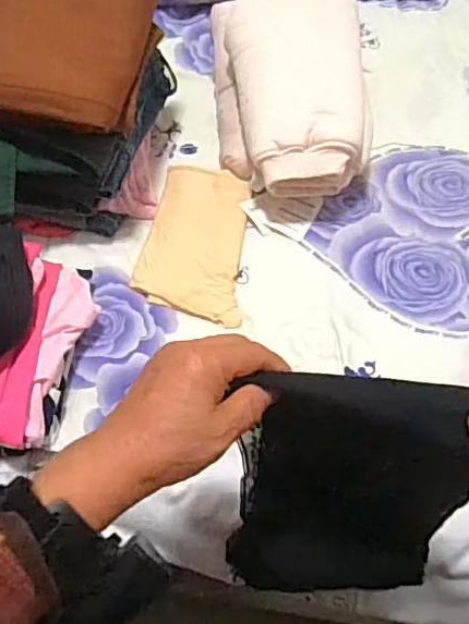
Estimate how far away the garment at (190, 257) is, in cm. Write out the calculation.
Endpoints: (190, 166), (190, 316)
Physical span ~ 16.7 cm
Span in the image = 316 - 166 = 150 px
Focal length ~ 620 px
Distance from the camera = focal length * physical span / span in the image = 620 * 16.7 / 150 = 69.0 cm
